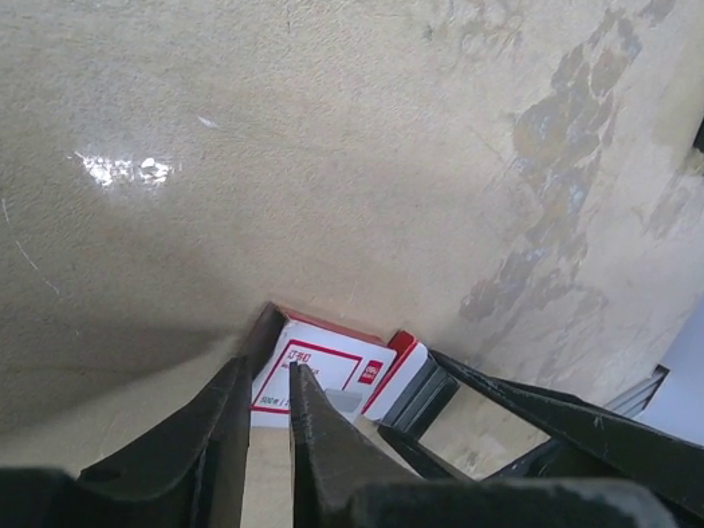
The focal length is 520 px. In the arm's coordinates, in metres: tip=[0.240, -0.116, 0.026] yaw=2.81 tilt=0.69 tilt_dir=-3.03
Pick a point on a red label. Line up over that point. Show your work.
Red label: pixel (374, 366)
Where the gripper would land: (235, 338)
Offset right in the picture ≈ 0.053 m
Offset up in the picture ≈ -0.032 m
Picture right, in the arm's axes = (cos(yaw), sin(yaw)) = (cos(2.81), sin(2.81)) = (-0.946, 0.326)
Picture up, in the arm's axes = (-sin(yaw), cos(yaw)) = (-0.326, -0.946)
Move = offset right * picture right + offset up * picture up = 0.053 * (-0.946, 0.326) + (-0.032) * (-0.326, -0.946) = (-0.040, 0.048) m
Goal = tip + move = (0.240, -0.116) + (-0.040, 0.048) = (0.200, -0.068) m
Distance to move = sqrt((-0.040)^2 + 0.048^2) = 0.062 m
Lined up before moving (within 0.02 m)? 0.062 >= 0.02, so no
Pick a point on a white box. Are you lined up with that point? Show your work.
White box: pixel (347, 359)
Where the gripper would land: (235, 338)
Offset right in the picture ≈ 0.039 m
Offset up in the picture ≈ -0.021 m
Picture right, in the arm's axes = (cos(yaw), sin(yaw)) = (cos(2.81), sin(2.81)) = (-0.946, 0.326)
Picture up, in the arm's axes = (-sin(yaw), cos(yaw)) = (-0.326, -0.946)
Move = offset right * picture right + offset up * picture up = 0.039 * (-0.946, 0.326) + (-0.021) * (-0.326, -0.946) = (-0.030, 0.033) m
Goal = tip + move = (0.240, -0.116) + (-0.030, 0.033) = (0.210, -0.083) m
Distance to move = sqrt((-0.030)^2 + 0.033^2) = 0.045 m
Lined up (within 0.02 m)? 0.045 >= 0.02, so no
